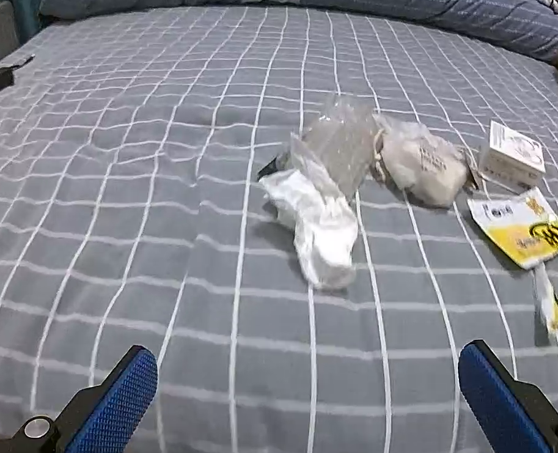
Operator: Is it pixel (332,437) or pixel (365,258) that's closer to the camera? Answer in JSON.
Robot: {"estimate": "pixel (332,437)"}
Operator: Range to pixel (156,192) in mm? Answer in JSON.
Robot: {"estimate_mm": 312}
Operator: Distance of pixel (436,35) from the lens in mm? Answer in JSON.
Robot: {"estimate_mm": 784}
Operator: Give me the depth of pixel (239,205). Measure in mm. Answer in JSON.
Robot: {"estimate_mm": 303}
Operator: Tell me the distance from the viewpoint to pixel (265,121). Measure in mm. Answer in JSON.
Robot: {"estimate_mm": 403}
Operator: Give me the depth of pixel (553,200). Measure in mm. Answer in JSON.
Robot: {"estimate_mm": 342}
